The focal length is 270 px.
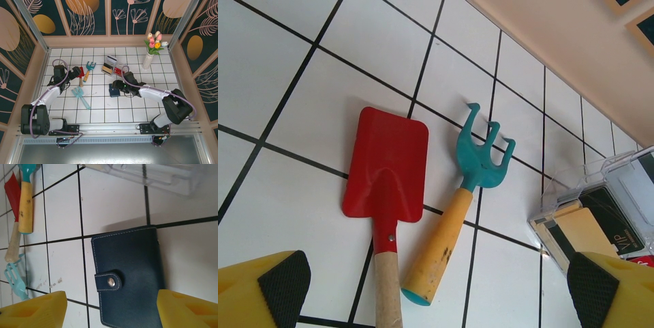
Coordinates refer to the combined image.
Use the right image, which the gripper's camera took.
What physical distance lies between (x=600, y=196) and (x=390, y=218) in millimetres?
225

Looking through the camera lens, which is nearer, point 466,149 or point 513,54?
point 466,149

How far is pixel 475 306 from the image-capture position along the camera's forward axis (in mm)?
244

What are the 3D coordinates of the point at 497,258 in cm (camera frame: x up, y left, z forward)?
(-9.4, -6.4, 27.3)

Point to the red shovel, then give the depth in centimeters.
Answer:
(386, 164), 22.0 centimeters

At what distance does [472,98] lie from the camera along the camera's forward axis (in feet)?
1.049

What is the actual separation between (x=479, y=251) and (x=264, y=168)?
0.197 meters

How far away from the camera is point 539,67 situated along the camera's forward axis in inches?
16.86

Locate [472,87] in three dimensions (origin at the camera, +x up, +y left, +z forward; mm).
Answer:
(94, -46, 326)

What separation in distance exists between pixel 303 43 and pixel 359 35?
55mm

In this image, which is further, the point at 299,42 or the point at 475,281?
the point at 475,281

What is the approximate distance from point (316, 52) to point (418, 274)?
0.202 metres

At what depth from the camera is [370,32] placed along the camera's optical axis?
26.6 centimetres

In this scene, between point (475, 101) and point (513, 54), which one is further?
point (513, 54)

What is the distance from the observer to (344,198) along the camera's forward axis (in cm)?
20.4

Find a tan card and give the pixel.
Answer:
(582, 232)

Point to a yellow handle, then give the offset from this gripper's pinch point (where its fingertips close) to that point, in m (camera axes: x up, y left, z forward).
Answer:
[446,239], offset (-0.026, -0.008, 0.125)

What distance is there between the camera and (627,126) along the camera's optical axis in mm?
564

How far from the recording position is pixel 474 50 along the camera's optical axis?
34.8cm

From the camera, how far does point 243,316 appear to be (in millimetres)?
65
